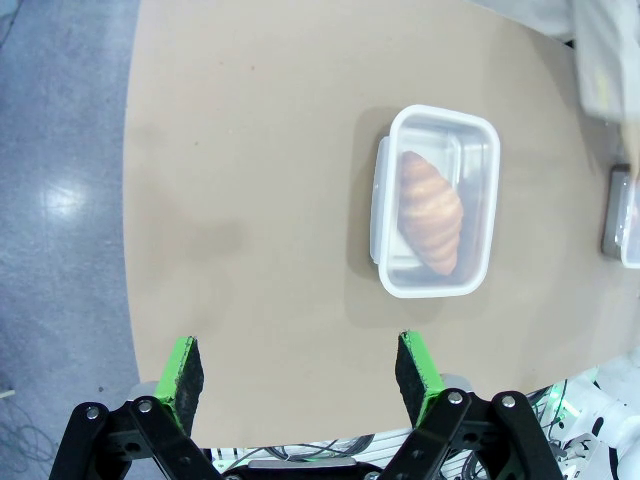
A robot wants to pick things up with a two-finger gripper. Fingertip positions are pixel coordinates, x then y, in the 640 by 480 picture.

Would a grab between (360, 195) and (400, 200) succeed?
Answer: Yes

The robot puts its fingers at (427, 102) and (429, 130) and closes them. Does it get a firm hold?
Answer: Yes

